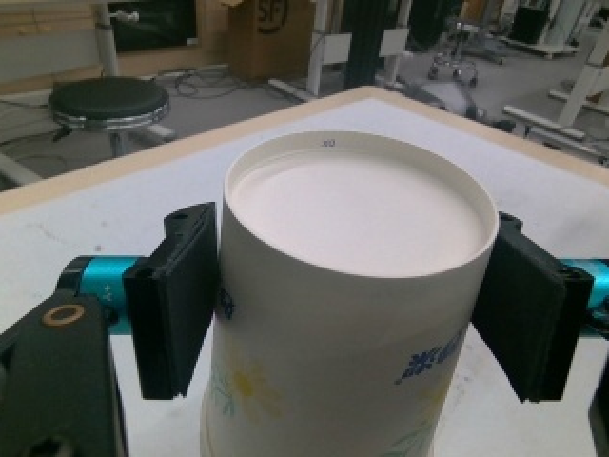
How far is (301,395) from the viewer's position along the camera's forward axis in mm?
84

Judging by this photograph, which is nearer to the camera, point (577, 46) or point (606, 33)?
point (606, 33)

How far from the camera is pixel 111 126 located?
1.08m

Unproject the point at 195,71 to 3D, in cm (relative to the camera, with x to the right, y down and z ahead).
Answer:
(-71.8, -103.1, 269.9)

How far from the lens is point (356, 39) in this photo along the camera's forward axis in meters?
1.42

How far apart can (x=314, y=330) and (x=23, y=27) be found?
2110mm

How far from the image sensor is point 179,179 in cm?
42.9

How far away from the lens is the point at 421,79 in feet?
9.91

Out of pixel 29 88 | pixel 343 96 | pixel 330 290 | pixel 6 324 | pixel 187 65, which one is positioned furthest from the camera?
pixel 187 65

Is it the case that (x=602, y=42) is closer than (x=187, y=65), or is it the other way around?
(x=602, y=42)

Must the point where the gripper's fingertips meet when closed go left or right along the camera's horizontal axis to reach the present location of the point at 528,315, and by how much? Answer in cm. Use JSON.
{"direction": "right", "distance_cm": 3.5}

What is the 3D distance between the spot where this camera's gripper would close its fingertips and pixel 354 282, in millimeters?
43

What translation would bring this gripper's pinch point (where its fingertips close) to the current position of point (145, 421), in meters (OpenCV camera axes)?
(-0.096, 0.099, 0.111)

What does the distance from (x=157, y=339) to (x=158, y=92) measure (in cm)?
126.5

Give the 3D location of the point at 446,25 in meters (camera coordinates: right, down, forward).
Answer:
(1.295, -1.852, 3.763)

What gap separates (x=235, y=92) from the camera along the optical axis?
8.054 feet

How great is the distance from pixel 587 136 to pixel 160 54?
2630 mm

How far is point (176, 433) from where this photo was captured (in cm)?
22.2

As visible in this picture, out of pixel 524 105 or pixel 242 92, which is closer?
pixel 242 92

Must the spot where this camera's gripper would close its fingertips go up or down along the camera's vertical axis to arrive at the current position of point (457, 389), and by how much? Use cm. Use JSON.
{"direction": "down", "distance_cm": 9.5}

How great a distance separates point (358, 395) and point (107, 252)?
11.83 inches

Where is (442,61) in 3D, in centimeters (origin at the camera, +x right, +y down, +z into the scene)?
(112.4, -135.8, 336.4)

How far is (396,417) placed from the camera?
8.8 centimetres

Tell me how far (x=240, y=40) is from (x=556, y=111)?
214.3 cm

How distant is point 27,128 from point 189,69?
117.7 cm

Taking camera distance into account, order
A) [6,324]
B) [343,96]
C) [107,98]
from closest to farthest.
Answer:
[6,324] < [343,96] < [107,98]

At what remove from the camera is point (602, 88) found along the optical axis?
95.87 inches
